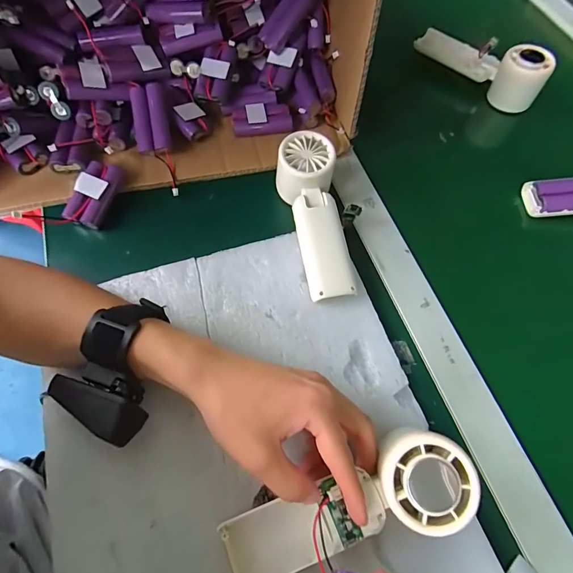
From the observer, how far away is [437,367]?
327mm

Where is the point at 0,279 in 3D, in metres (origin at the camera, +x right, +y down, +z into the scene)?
(-0.209, -0.005, 0.275)

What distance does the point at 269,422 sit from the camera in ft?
0.738

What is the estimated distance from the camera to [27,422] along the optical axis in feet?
3.143

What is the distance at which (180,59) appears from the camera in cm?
41.2

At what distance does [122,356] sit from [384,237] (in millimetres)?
268

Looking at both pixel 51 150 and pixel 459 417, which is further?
pixel 51 150

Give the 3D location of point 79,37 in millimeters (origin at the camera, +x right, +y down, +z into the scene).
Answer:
(-211, -254, 382)

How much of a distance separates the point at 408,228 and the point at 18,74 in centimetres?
44.0

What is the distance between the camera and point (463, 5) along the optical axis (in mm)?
740

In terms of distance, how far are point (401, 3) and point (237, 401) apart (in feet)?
2.808

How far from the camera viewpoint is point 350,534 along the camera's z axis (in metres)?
0.241

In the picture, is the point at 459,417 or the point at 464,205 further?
the point at 464,205

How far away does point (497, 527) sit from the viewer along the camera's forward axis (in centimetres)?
27.3

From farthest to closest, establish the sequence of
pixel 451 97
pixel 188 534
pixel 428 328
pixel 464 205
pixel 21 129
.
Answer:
1. pixel 451 97
2. pixel 464 205
3. pixel 21 129
4. pixel 428 328
5. pixel 188 534

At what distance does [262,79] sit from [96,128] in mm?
189

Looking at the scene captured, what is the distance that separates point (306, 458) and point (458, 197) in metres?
0.344

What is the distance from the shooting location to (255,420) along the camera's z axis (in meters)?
0.225

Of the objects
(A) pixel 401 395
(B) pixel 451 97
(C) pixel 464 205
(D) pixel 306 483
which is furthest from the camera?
(B) pixel 451 97

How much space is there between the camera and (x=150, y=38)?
1.314 feet

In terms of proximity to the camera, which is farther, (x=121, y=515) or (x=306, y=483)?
(x=121, y=515)

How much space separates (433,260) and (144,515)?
38.9 cm

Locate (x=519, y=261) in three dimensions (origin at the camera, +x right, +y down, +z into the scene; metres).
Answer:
(0.275, -0.029, 0.442)
